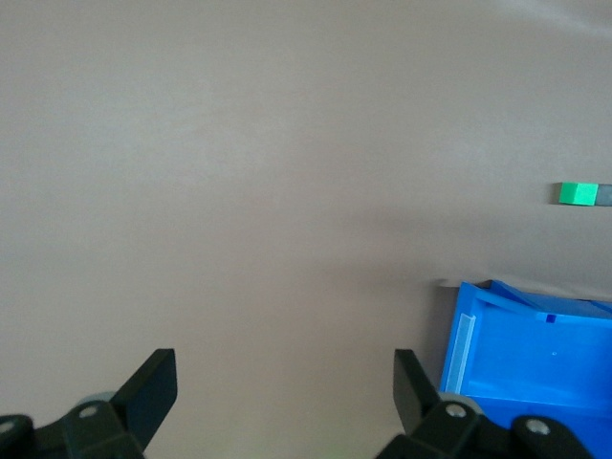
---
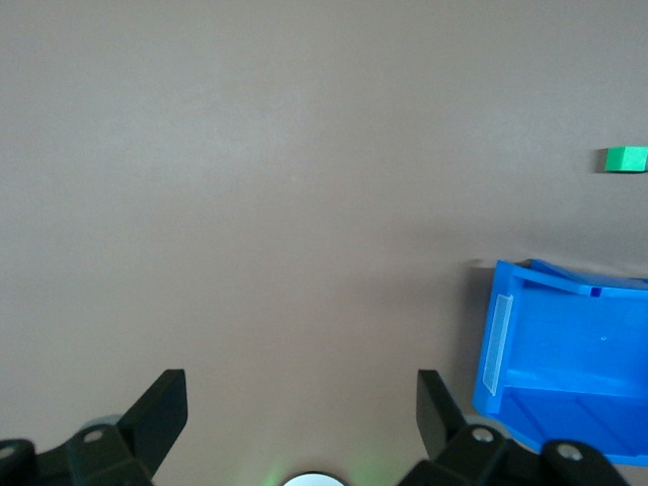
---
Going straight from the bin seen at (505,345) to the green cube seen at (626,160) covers 12.2 inches.
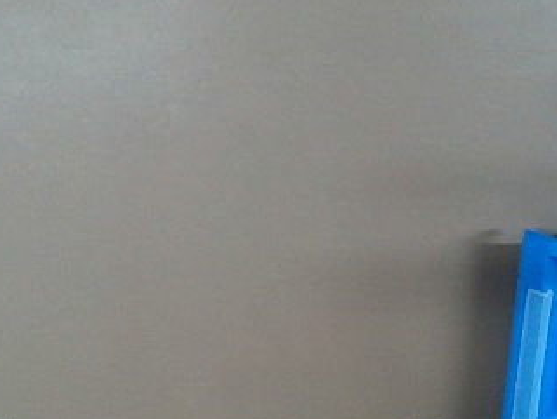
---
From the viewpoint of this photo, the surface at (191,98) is 23.9 inches away.
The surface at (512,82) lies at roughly 23.9 inches from the camera.
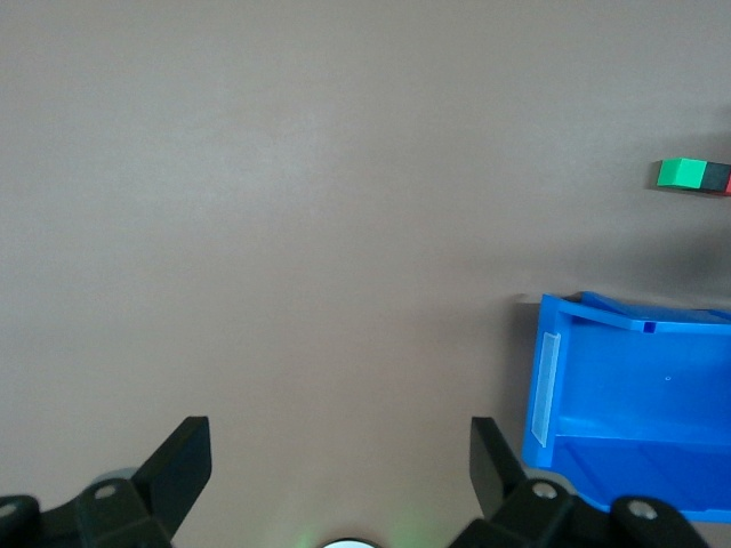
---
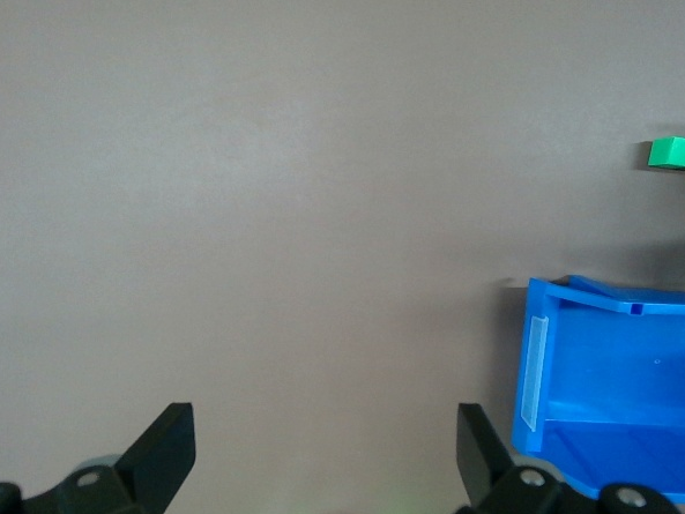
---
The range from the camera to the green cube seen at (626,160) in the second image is 21.5 inches.
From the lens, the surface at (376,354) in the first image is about 25.9 inches away.
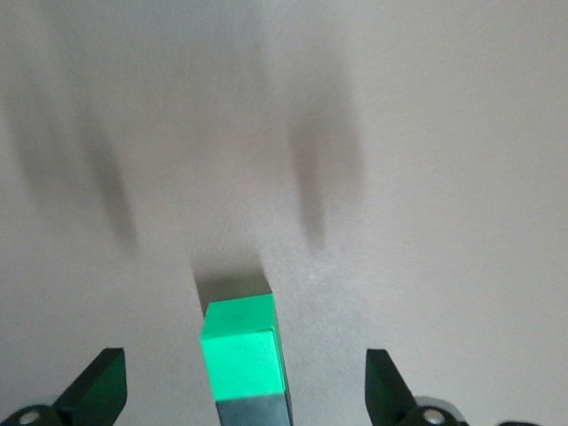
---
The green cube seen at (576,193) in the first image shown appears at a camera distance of 22.5 inches.
